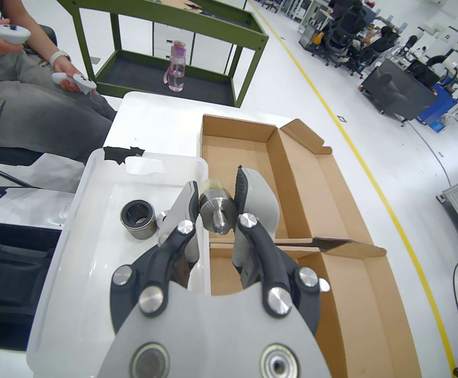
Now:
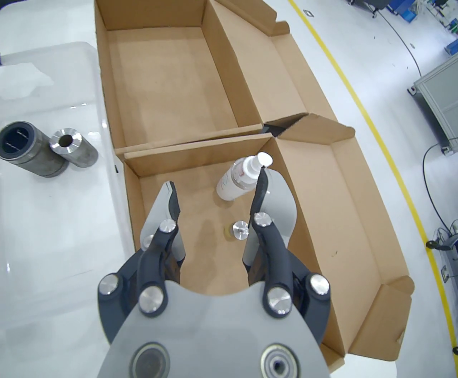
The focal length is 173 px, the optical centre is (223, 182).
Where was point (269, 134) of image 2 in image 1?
[317, 249]
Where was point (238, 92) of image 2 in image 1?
[291, 203]
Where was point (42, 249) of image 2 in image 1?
hidden
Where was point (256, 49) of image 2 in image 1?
[307, 169]
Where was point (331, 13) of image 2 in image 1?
[362, 121]
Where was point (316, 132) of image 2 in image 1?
[353, 251]
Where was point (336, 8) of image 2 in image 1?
[367, 117]
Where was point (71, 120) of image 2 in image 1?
[164, 197]
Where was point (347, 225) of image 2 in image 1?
[375, 346]
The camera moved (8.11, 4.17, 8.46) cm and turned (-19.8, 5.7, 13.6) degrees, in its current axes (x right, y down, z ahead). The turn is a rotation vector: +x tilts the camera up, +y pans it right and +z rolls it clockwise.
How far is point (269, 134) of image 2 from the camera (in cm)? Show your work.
Same point in image 1: (317, 249)
Lens distortion: small
With the camera's turn undone = (317, 249) rotated by (19.8, -5.7, -13.6) degrees = (297, 166)
Disparity in y = 166 - 134 = 32 px
Pixels from centre = 166 - 182 = -16 px
Depth = (focal length * move down - pixels from centre * move ahead) / disparity = (173 * 4.17 - (-16) * 8.46) / 32 = (721.41 - (-135.36)) / 32 = 856.77 / 32 = 26.8 cm
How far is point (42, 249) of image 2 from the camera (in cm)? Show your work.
Same point in image 1: hidden, so can't triangulate
Depth ~ 21.9 cm
